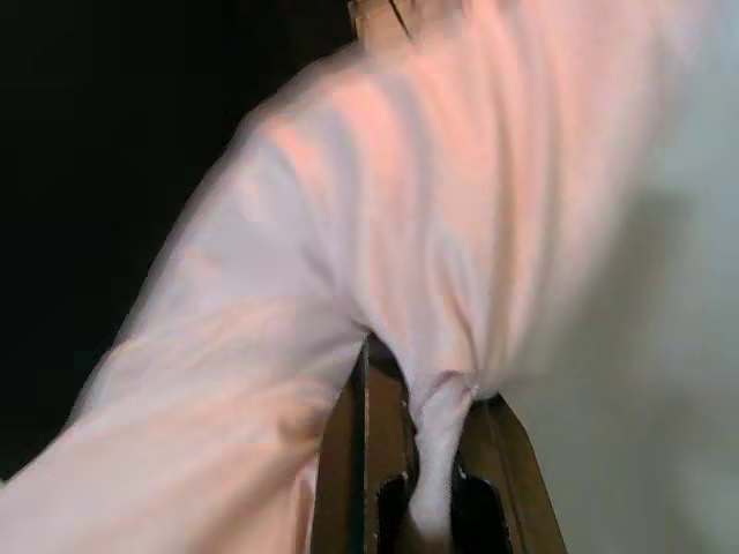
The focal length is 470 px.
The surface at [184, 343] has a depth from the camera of 4.6 inches.
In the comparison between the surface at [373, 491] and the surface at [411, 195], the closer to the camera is the surface at [373, 491].
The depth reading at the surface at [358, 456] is 2.7 inches.
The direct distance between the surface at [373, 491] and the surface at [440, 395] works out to 0.7 inches.
